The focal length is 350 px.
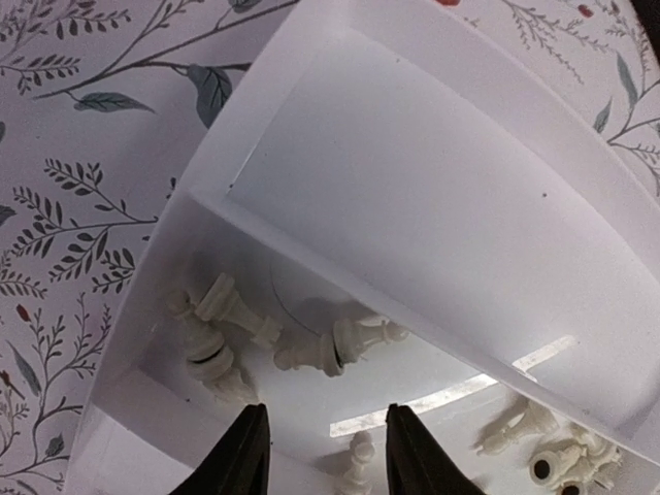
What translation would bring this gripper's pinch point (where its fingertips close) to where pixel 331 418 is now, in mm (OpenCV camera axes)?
(1, 16, 31)

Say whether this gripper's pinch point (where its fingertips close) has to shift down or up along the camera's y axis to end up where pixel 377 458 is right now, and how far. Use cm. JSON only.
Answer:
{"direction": "down", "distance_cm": 3.8}

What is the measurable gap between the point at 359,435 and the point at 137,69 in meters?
0.171

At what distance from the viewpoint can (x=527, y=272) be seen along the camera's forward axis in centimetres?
12.1

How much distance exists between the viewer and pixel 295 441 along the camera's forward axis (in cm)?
12.6

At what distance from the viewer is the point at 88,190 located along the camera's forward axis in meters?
0.119

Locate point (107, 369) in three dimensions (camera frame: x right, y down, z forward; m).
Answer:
(-0.073, 0.043, 0.097)

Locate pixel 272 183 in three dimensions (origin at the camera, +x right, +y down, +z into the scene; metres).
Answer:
(-0.018, -0.020, 0.116)

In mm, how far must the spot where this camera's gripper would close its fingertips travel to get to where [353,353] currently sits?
30

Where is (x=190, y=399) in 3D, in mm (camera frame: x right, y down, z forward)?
(-55, 63, 124)

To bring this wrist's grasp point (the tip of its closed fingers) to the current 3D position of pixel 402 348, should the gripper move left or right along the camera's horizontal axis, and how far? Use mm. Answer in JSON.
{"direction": "right", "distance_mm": 27}

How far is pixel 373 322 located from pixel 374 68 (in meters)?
0.090

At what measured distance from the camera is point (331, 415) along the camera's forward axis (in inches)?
4.92

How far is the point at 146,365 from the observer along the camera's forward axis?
12.3 cm

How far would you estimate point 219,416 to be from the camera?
0.409ft

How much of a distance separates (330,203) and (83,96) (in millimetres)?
115

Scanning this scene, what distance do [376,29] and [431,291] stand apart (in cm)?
9.9

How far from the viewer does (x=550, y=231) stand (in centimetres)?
12.0

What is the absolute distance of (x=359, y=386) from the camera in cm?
12.4

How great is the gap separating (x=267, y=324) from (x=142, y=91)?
3.96 inches

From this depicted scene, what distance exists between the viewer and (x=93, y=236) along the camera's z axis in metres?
0.121

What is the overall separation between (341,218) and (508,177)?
0.212 feet
